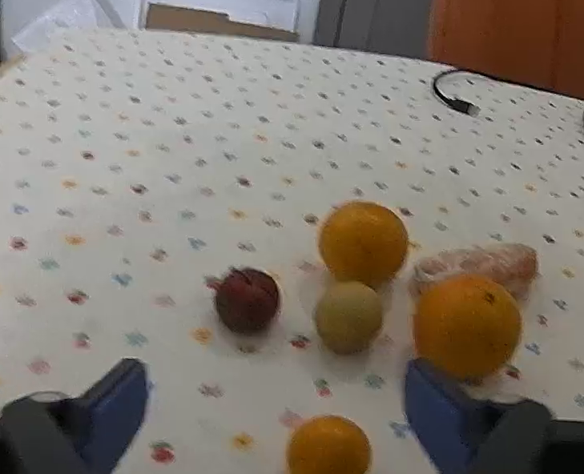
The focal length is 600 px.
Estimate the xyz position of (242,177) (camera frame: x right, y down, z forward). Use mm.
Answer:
(-27, -33, 329)

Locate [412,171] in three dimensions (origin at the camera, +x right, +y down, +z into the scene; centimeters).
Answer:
(7.5, -4.0, 36.6)

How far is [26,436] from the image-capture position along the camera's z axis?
0.083 metres

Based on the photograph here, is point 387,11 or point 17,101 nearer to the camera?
point 17,101

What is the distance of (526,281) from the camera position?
0.881 ft

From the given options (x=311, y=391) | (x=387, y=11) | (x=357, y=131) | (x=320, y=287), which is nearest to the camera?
(x=311, y=391)

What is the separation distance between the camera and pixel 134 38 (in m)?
0.512

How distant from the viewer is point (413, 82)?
1.691ft

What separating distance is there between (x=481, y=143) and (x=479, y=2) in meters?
0.307

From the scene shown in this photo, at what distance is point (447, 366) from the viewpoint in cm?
21.4

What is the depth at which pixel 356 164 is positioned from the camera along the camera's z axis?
1.193ft

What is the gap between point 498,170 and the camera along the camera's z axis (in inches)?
15.21

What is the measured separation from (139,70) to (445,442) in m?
0.400

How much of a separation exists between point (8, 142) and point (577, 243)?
1.116 ft

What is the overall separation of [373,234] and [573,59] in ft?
2.166

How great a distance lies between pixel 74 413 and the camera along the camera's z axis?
0.339ft

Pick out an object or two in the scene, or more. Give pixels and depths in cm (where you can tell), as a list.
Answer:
- black cable [457, 104]
- yellow-green fruit [348, 318]: 22.0 cm
- dark red fruit [245, 301]: 22.1 cm
- orange chair [557, 23]: 72.8 cm

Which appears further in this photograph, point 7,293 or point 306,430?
point 7,293
